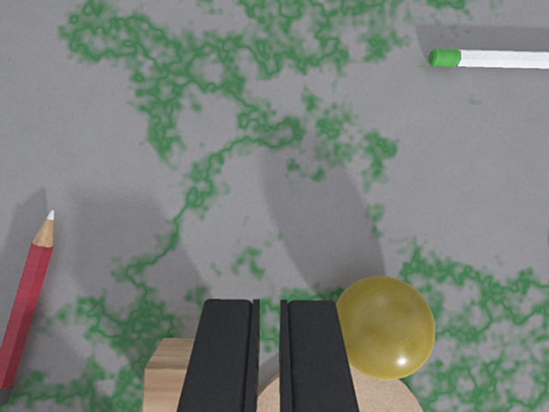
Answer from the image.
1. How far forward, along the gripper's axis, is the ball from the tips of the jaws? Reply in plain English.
Approx. 3.2 cm.
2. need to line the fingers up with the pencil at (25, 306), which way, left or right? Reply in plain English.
I'm going with left.
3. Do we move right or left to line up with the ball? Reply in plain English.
Hmm, right.
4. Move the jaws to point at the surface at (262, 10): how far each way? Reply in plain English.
0.4 cm left and 8.2 cm up should do it.
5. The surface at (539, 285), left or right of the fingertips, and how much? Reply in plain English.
For the surface at (539, 285): 13.4 cm right.
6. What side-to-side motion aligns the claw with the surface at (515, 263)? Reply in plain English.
Just about 12.2 cm right.
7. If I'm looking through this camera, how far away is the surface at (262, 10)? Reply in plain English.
18.7 cm, roughly.
